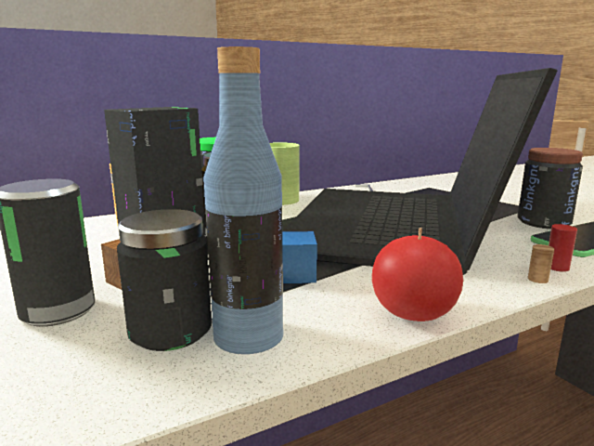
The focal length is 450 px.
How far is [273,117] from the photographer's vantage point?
41.28 inches

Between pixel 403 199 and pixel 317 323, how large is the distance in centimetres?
44.5

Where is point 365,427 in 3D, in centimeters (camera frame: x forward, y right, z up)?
(139.1, 20.9, -62.6)

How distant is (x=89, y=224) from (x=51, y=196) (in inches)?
13.68

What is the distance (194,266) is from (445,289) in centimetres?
20.7

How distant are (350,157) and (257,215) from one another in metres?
0.880

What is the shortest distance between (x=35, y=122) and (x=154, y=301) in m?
0.650

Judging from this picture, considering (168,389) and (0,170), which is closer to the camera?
(168,389)

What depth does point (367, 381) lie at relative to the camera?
0.358 m

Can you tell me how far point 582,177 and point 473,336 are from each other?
0.854m

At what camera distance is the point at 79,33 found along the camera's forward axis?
2.706 feet

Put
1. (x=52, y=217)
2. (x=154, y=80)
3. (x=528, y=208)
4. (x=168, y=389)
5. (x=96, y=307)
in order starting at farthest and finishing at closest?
(x=154, y=80) → (x=528, y=208) → (x=96, y=307) → (x=52, y=217) → (x=168, y=389)

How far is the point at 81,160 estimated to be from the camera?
34.61 inches

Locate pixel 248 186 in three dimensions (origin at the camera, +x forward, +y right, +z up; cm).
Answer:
(32.5, -3.5, 2.6)

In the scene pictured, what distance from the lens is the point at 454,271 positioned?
1.264ft

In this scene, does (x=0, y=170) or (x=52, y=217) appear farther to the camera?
(x=0, y=170)

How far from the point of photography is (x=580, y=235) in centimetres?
62.4

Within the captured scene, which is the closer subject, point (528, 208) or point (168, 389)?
point (168, 389)

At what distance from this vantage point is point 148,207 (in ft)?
1.875

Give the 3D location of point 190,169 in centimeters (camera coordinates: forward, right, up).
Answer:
(60.9, -14.2, 7.2)

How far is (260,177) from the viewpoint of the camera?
1.076ft

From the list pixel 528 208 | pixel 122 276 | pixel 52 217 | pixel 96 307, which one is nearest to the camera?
pixel 122 276

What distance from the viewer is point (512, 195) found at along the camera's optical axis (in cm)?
88.6
